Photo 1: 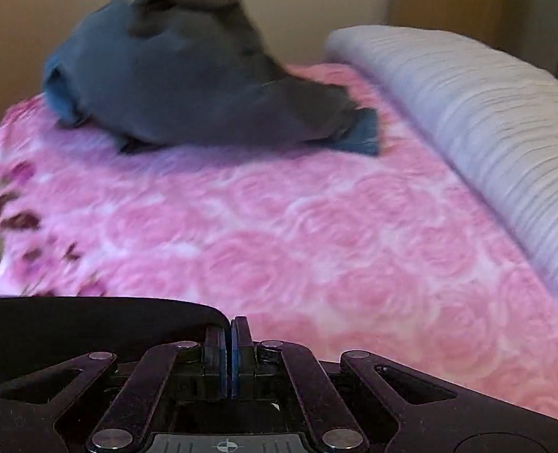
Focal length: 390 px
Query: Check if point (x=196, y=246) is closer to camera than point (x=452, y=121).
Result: yes
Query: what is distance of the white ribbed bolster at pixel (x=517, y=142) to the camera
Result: 54.2 cm
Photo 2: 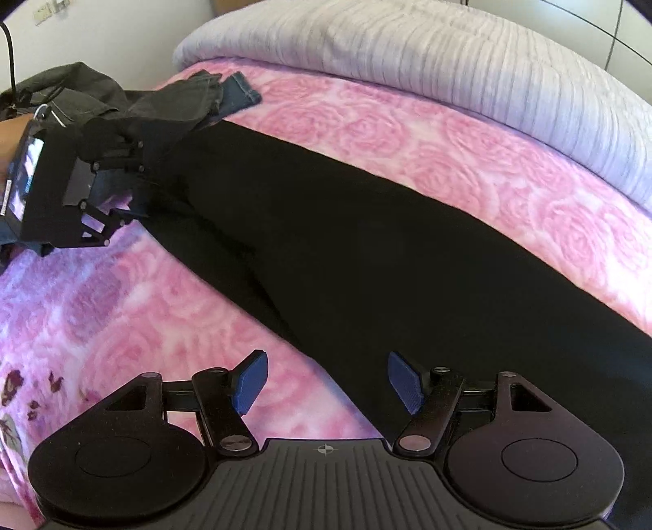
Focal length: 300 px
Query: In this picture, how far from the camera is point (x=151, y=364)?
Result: 21.7 cm
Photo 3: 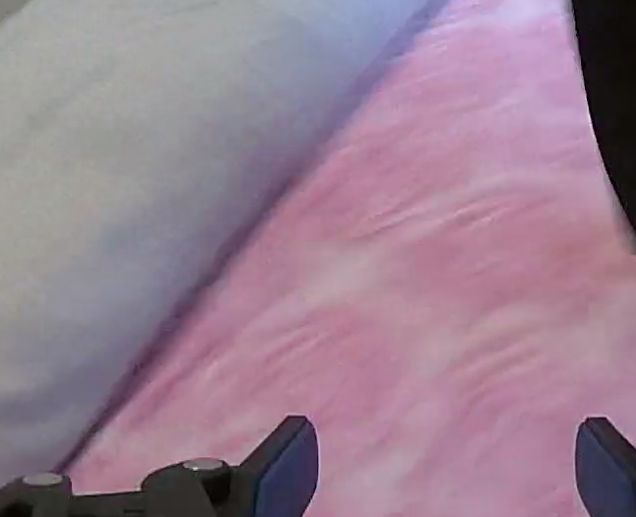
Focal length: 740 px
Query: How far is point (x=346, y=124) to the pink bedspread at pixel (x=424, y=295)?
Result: 19.2 cm
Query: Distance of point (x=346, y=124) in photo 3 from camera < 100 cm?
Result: yes
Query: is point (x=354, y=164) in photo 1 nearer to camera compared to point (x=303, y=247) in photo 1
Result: no
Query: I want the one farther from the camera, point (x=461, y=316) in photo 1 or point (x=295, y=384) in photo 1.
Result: point (x=461, y=316) in photo 1
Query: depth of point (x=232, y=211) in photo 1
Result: 54.8 cm
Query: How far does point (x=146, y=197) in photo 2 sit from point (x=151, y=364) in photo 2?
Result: 19.9 cm
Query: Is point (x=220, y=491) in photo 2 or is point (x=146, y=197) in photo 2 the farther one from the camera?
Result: point (x=146, y=197) in photo 2
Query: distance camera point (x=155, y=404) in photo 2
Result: 6.6 cm
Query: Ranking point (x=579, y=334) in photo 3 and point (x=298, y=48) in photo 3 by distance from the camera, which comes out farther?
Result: point (x=298, y=48) in photo 3
